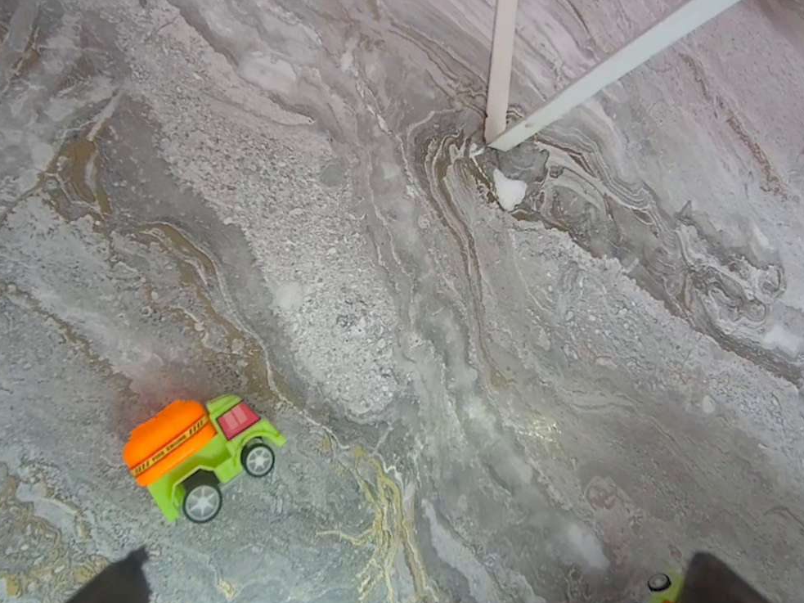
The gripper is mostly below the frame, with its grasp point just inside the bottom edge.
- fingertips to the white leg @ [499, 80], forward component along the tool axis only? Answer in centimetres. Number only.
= 24.2
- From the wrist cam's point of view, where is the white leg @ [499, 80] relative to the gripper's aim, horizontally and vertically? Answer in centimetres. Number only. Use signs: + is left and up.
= (-4.5, 4.1)
